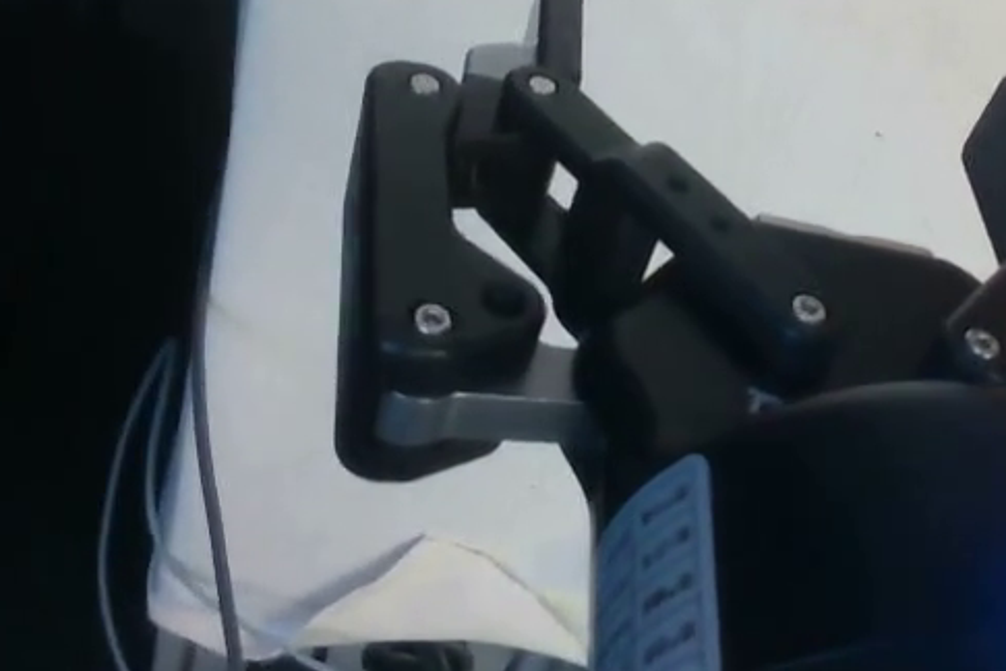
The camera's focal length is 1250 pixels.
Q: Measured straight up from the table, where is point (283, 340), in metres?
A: 0.000
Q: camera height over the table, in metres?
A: 0.428
